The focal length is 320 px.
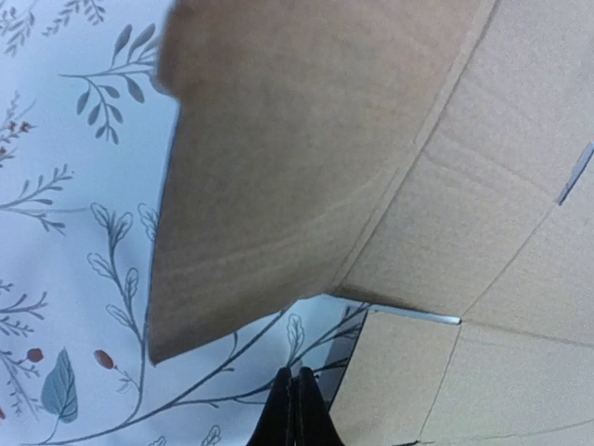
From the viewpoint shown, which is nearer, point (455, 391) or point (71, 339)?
point (71, 339)

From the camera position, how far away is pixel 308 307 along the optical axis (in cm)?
10.3

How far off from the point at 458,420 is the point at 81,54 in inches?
8.62

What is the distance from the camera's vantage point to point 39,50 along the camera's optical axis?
86 millimetres

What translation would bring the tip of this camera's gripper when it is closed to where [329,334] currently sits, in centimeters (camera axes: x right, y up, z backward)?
(1.2, 1.3, -1.2)

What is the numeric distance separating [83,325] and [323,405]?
0.268 ft

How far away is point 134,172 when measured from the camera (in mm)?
94

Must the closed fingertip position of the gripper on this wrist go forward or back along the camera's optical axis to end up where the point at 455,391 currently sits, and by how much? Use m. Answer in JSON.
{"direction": "forward", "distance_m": 0.019}

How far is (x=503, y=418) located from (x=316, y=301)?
124 mm

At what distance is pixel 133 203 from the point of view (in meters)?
0.093

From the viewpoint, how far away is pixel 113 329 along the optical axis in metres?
0.090

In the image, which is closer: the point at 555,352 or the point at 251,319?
the point at 251,319

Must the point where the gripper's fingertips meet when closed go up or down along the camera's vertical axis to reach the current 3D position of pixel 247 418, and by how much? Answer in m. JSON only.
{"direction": "down", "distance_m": 0.019}

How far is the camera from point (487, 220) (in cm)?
9.6

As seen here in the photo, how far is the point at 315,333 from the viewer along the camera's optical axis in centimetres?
10.3

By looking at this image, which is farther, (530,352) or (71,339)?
(530,352)

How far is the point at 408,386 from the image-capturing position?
10.6 cm

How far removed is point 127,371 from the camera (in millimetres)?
90

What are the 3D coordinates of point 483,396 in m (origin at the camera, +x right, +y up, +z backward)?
(0.088, -0.083, -0.114)

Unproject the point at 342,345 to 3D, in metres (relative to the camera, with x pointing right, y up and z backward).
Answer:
(0.017, -0.045, -0.105)

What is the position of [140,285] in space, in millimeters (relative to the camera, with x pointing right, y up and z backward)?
(-50, -22, -93)

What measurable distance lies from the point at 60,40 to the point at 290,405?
152 millimetres

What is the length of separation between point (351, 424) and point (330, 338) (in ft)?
0.122

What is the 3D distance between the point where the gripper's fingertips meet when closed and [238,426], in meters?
0.031

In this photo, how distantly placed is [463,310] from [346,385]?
0.183 feet
